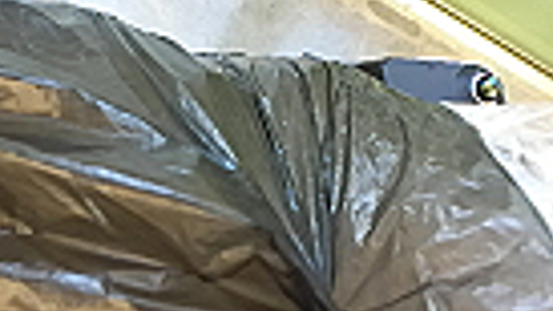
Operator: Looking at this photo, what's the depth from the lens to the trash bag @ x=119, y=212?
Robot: ~12.0 cm
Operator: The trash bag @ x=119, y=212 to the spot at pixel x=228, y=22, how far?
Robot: ~75.1 cm
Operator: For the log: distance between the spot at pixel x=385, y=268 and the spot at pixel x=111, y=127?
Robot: ~10.3 cm
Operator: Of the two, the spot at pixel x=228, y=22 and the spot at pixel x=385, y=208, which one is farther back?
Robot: the spot at pixel x=228, y=22
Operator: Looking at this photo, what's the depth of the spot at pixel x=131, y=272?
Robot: ~12.3 cm
